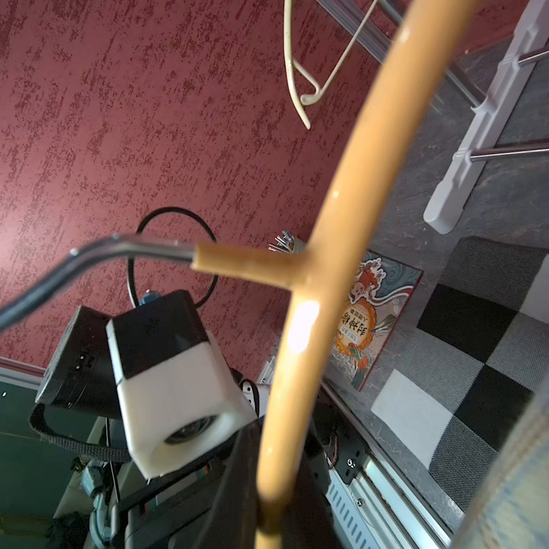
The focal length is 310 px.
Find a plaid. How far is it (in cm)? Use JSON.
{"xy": [512, 296], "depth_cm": 40.3}
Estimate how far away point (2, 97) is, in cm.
57.9
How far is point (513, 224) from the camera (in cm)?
43.9
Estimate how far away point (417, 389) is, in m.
0.46
